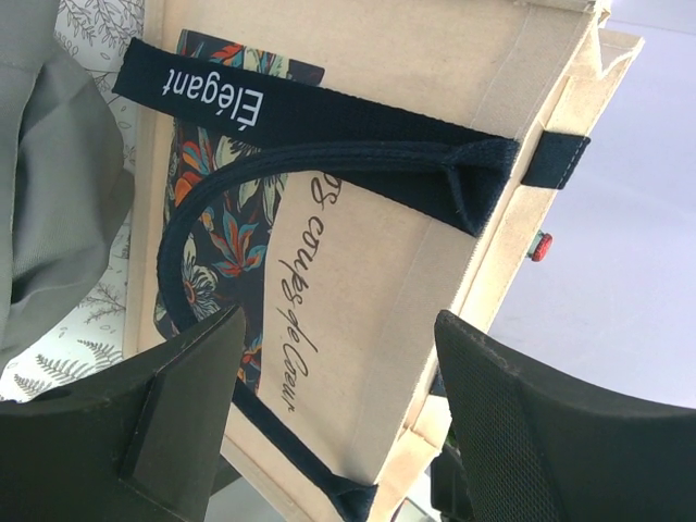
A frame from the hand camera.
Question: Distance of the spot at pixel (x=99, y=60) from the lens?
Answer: Depth: 26.4 centimeters.

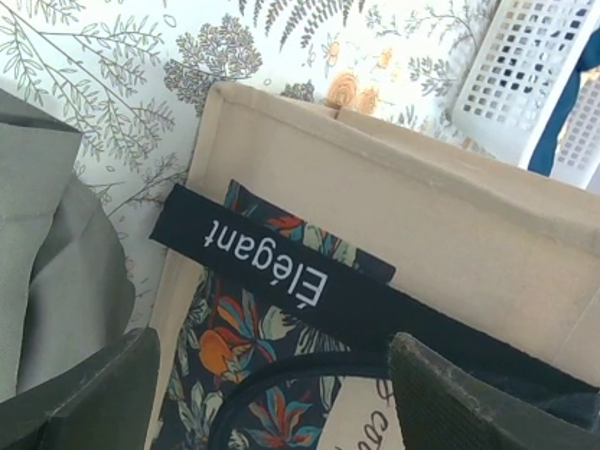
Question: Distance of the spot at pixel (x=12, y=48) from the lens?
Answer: Depth: 24.3 centimeters.

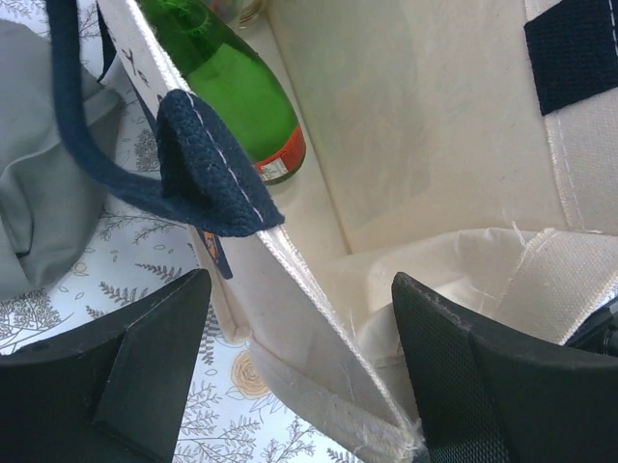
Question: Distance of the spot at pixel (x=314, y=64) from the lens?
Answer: Depth: 33.3 centimeters.

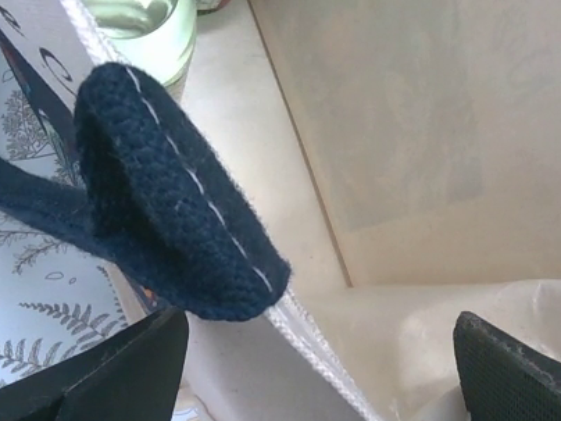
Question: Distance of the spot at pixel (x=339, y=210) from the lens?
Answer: Depth: 32.8 centimeters.

